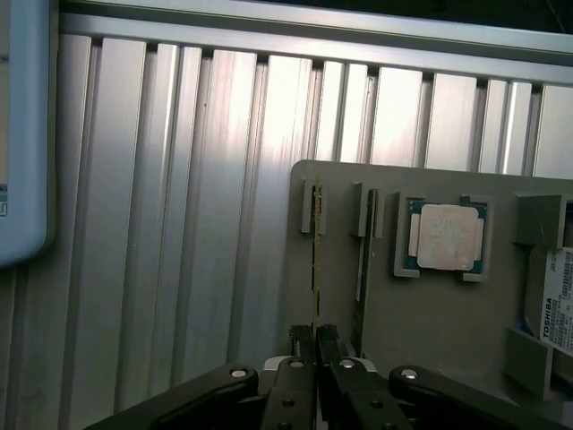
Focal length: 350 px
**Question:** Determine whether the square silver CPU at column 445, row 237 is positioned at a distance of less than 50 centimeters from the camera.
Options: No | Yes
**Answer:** Yes

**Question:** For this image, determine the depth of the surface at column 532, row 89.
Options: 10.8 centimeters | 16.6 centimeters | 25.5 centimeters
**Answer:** 25.5 centimeters

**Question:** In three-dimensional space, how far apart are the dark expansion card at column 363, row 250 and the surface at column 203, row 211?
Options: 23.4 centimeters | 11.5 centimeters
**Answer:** 11.5 centimeters

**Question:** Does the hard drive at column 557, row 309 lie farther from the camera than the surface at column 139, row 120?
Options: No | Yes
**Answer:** No

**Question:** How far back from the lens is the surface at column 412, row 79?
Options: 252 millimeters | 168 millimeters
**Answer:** 252 millimeters

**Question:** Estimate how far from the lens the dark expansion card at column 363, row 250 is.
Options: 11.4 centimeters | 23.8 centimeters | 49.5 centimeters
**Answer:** 23.8 centimeters

